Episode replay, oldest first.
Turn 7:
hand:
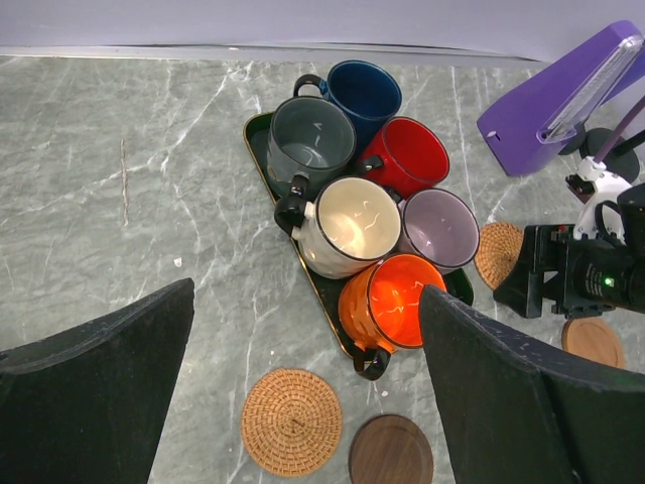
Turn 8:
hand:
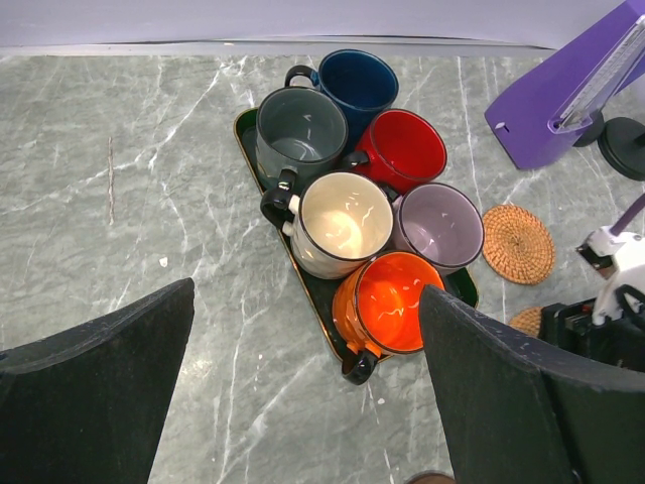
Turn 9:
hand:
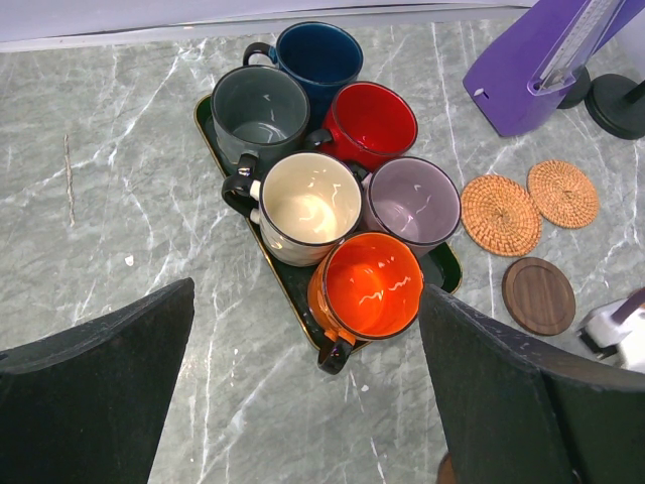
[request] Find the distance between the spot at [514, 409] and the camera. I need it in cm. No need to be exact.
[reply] Roughly 7 cm
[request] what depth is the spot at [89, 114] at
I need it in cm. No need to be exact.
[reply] Roughly 42 cm
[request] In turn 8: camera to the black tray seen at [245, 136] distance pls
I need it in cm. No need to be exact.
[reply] Roughly 46 cm
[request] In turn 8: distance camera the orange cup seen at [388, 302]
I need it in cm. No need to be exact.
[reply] Roughly 41 cm
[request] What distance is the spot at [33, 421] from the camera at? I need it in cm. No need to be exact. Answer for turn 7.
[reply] Roughly 7 cm
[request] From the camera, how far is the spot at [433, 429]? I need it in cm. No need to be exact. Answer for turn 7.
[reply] Roughly 42 cm
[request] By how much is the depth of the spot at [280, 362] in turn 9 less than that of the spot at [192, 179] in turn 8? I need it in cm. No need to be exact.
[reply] 6 cm
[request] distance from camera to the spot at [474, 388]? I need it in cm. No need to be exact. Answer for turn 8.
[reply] Roughly 9 cm
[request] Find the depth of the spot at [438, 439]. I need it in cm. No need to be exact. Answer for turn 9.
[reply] Roughly 37 cm
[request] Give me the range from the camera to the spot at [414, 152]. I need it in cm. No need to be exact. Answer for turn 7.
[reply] Roughly 46 cm
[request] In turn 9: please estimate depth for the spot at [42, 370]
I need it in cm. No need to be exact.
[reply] Roughly 7 cm
